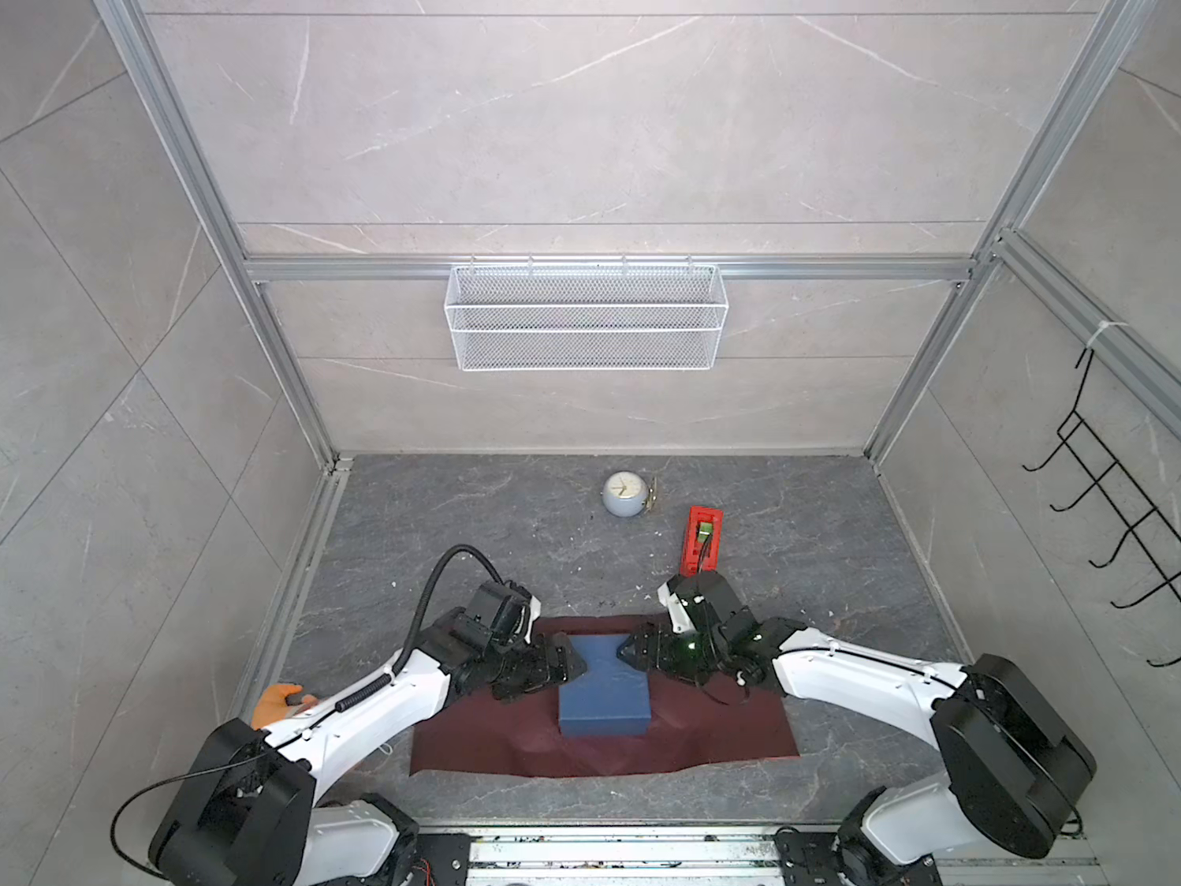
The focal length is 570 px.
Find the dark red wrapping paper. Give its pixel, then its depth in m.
(638, 627), 0.799 m
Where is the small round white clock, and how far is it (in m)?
(624, 493), 1.110 m
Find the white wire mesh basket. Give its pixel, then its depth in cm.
(489, 327), 95.2 cm
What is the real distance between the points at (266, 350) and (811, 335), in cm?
98.0
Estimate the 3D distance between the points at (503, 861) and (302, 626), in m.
0.507
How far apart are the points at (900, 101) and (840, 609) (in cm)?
75.9
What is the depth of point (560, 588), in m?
1.025
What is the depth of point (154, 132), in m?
0.764
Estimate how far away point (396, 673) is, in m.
0.559
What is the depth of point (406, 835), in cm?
66.8
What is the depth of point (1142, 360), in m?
0.666
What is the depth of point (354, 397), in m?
1.158
